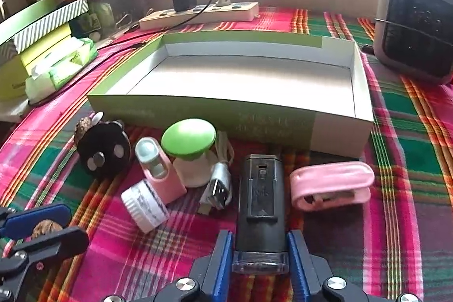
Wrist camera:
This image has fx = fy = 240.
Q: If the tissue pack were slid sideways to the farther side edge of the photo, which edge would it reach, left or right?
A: right
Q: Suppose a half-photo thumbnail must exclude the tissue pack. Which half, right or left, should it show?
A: right
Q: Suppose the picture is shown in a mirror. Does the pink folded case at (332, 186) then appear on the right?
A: no
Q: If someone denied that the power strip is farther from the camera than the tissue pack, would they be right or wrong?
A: wrong
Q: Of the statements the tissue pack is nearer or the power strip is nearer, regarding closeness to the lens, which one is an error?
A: the power strip is nearer
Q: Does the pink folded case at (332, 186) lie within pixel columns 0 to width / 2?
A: no
